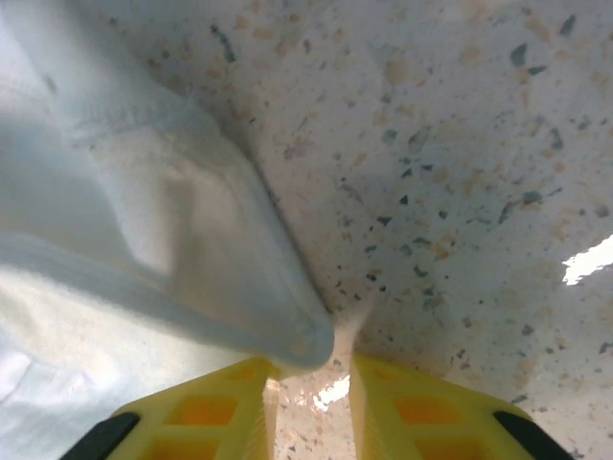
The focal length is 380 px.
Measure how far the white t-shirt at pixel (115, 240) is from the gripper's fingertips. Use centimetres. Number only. 5.8
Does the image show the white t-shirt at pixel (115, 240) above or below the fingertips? above
